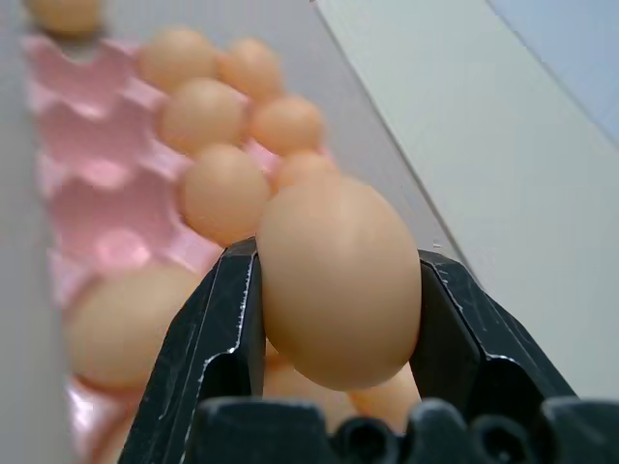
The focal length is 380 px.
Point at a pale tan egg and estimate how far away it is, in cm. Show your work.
Position in the image: (338, 253)
Edges: (331, 176), (350, 390)
Size in the image = √((350 - 331)² + (390 - 176)²) = 215 px
Real size ≈ 4.7 cm
Depth = focal length × real size / size in the image = 380 × 4.7 / 215 = 8.3 cm
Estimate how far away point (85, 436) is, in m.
0.109
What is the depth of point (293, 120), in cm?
20.3
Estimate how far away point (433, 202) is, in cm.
28.8
